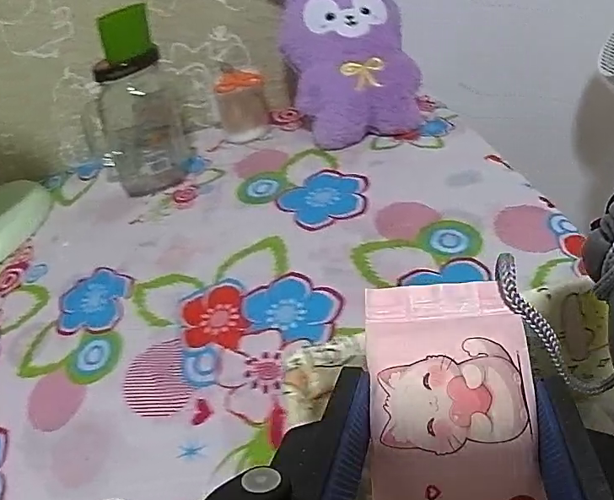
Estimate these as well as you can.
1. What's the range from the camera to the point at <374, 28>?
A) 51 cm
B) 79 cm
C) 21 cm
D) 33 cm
A)
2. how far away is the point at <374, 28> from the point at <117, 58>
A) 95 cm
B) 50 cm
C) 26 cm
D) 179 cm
C)
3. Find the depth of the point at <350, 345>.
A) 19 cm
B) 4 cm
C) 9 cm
A)
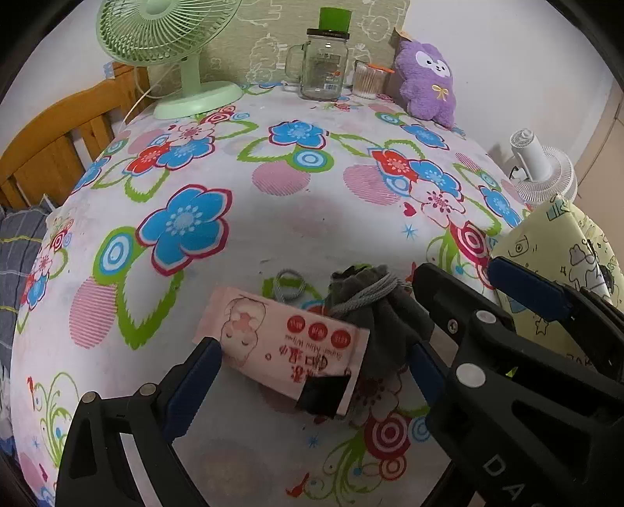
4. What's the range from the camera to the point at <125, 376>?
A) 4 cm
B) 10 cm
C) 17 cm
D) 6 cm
B)
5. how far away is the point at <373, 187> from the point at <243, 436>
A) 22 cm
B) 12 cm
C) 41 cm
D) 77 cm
A)
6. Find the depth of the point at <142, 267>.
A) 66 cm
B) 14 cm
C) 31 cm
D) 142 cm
B)
